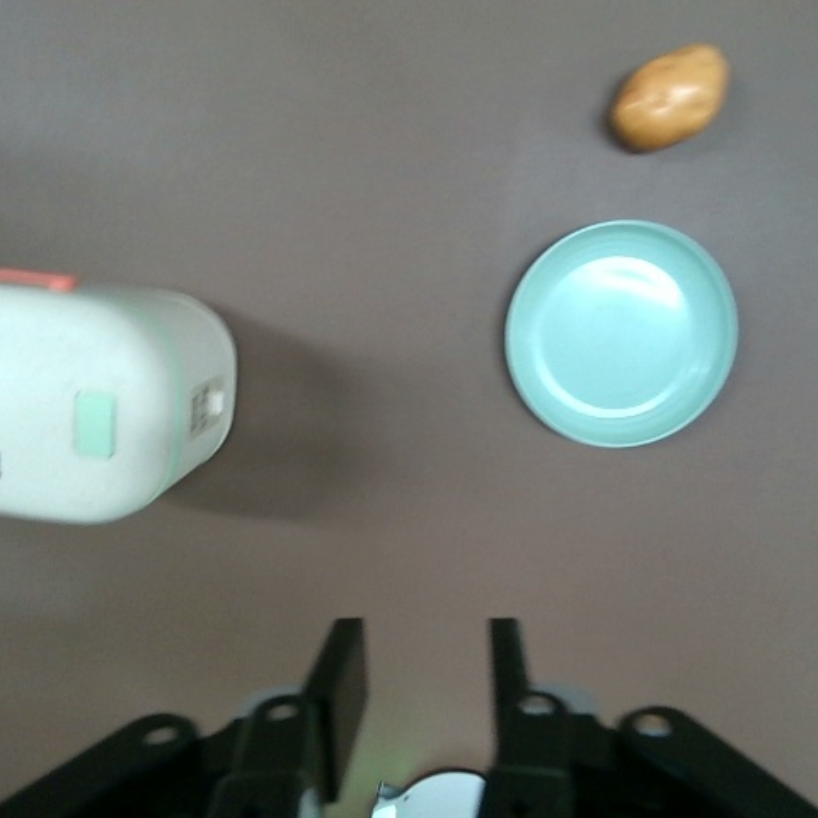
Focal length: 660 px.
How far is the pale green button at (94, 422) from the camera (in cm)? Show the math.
Actual span ≈ 4.4 cm
Opposite edges: (94, 392), (94, 457)
Span in pixels = 457 - 392 = 65 px
Depth = focal length * actual span / span in pixels = 660 * 4.4 / 65 = 44.7 cm
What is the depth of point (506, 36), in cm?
54.7
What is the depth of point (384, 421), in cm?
61.3
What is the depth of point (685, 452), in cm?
61.4
